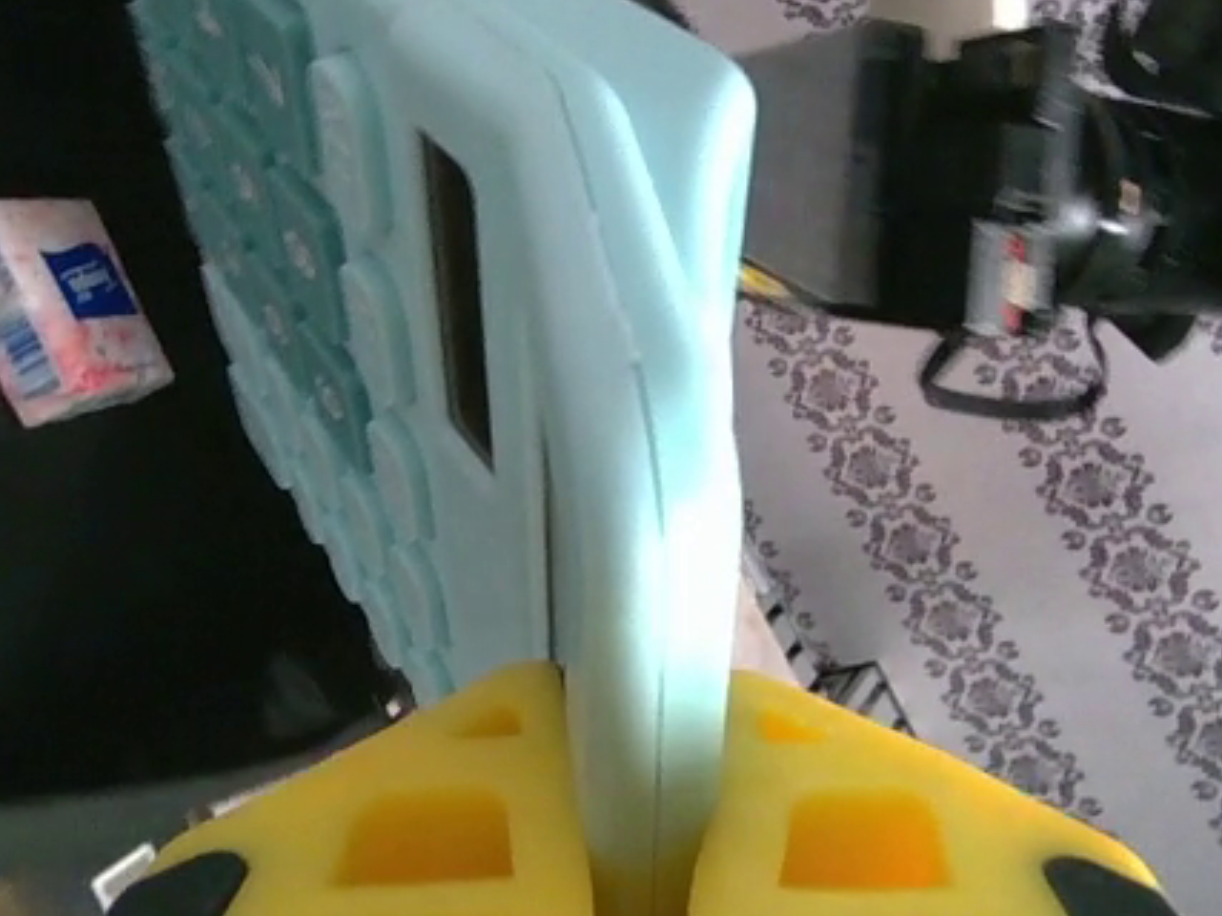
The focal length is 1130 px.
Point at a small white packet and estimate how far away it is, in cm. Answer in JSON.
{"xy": [55, 307], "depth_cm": 37.5}
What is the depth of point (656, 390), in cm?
6.4
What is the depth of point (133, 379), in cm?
38.6
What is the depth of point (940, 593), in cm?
76.7
